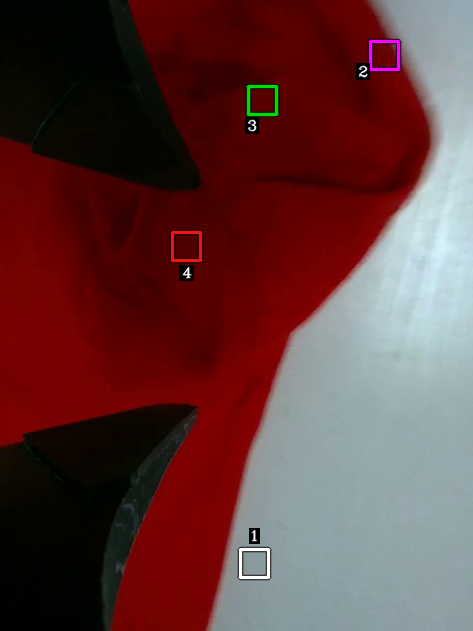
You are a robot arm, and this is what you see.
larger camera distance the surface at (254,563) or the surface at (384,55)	the surface at (254,563)
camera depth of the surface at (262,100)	0.152 meters
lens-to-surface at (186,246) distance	0.174 meters
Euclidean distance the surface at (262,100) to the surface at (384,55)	0.047 meters
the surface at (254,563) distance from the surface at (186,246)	0.198 meters
